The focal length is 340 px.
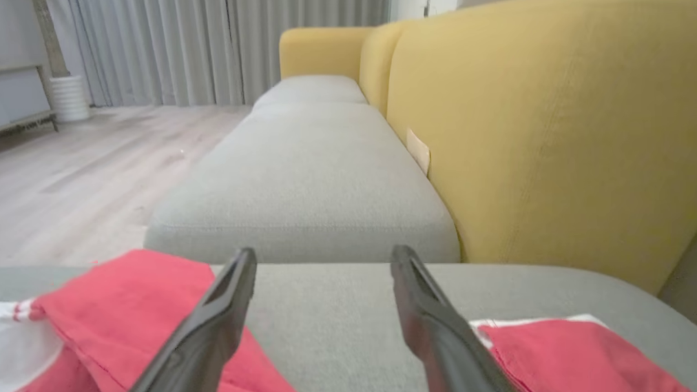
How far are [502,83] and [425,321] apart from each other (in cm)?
54.0

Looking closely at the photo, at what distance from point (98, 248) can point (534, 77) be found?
49.17 inches

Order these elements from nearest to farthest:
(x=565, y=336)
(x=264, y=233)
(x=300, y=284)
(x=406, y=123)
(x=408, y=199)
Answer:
(x=565, y=336)
(x=300, y=284)
(x=264, y=233)
(x=408, y=199)
(x=406, y=123)

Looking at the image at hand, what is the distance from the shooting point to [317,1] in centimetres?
327.3

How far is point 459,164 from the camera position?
668 mm

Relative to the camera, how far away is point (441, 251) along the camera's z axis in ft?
1.919

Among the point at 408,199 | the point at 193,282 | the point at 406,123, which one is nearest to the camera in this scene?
the point at 193,282

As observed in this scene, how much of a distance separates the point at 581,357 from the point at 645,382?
4.6 cm

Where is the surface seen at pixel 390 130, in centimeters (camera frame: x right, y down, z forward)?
(12.8, -20.3, 110.9)

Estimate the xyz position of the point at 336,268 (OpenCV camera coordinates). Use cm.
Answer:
(-1.5, 8.8, 40.3)

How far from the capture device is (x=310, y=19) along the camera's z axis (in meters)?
3.331

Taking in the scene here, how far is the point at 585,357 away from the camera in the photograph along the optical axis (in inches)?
8.36

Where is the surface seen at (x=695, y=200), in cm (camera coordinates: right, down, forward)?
(47.4, 0.6, 48.6)

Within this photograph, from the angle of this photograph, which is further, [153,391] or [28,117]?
[28,117]

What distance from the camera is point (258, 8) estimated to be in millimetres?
3253

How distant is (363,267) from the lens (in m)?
0.401

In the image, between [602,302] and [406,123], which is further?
[406,123]

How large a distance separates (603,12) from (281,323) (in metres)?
0.500

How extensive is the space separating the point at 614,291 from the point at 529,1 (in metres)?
0.461

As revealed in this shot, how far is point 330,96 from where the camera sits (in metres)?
1.705

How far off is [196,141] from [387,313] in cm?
226.0

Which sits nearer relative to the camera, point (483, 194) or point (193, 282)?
point (193, 282)

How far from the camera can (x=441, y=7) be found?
180.5cm
